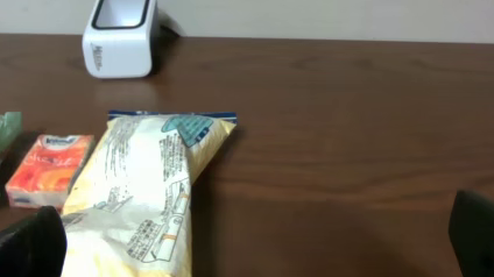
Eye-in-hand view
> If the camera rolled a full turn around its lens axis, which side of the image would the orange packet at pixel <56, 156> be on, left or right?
left
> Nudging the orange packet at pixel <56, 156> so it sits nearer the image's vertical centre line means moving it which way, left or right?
right
